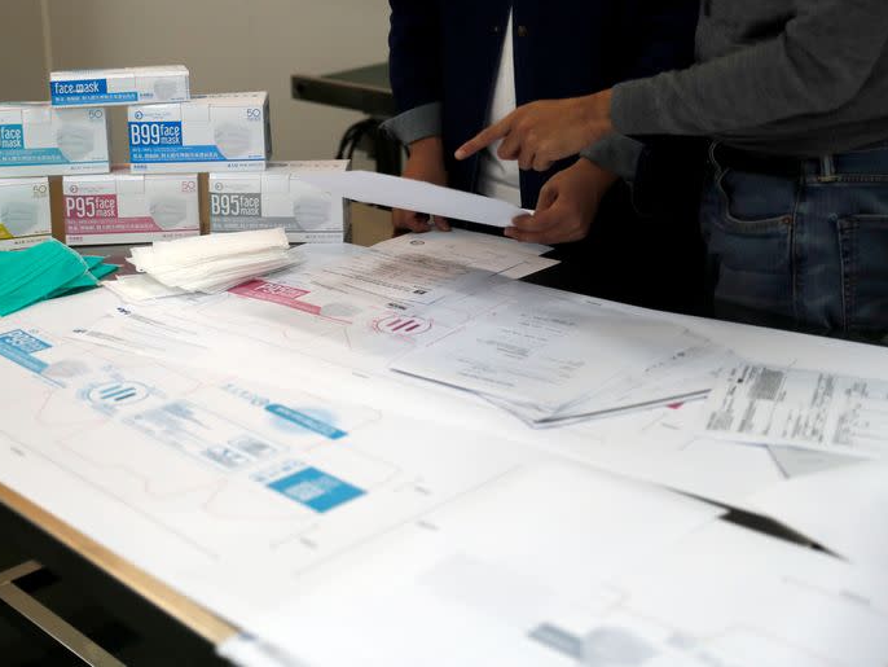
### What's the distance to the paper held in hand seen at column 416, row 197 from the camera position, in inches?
Around 71.9 in.

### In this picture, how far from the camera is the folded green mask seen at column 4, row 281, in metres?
1.857 m.

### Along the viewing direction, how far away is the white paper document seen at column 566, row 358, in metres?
About 1.655 m.

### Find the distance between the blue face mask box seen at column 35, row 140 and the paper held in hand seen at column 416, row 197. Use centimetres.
Around 50.5 cm.

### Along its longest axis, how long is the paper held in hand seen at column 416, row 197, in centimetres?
Roughly 26.3 cm at its longest.

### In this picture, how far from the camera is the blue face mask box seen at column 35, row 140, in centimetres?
Close to 201.1 cm.

